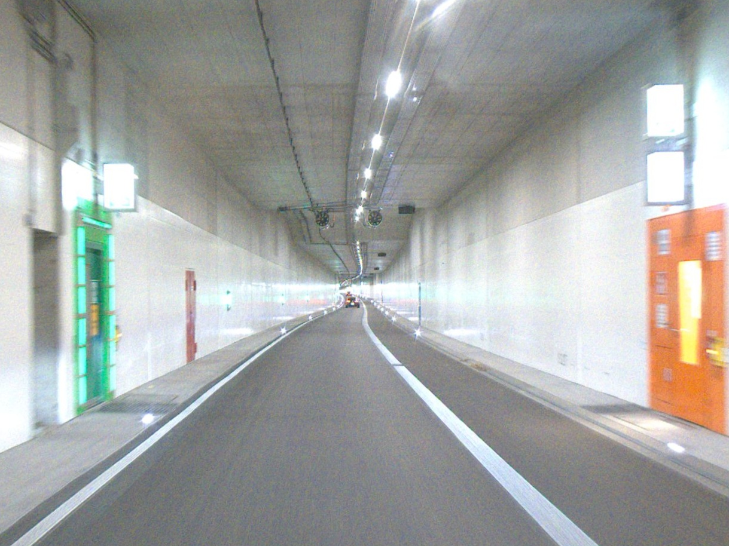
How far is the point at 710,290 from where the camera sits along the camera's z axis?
11267 mm

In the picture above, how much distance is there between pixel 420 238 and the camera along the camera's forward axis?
51.3m

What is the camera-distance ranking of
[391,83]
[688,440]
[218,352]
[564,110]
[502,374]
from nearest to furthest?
[688,440]
[391,83]
[564,110]
[502,374]
[218,352]

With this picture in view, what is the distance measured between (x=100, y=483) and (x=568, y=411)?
7540 mm

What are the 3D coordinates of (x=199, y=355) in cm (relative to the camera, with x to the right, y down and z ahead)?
(-390, 185, 2274)

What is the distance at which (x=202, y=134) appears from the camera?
21119 millimetres

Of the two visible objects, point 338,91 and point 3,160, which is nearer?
point 3,160

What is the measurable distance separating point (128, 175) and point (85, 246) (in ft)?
3.87

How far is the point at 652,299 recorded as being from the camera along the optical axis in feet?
43.6

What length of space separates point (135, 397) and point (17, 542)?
844 centimetres

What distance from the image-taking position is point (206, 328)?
24.0 m

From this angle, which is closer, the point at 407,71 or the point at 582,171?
the point at 407,71

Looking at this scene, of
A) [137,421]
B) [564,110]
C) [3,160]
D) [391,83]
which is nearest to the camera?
[3,160]

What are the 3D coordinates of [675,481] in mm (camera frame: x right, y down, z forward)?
(2677, 1717, 8338)

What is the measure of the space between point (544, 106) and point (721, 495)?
38.8ft

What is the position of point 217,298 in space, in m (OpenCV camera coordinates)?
(-4.03, 0.69, 26.53)

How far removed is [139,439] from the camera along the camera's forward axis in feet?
34.2

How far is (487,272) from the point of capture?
88.7 ft

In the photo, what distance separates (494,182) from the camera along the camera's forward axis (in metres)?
25.6

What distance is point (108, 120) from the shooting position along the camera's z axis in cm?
1364

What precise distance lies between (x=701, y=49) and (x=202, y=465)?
7417mm

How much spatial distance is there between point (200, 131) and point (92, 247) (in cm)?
860

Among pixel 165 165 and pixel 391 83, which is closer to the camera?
pixel 391 83
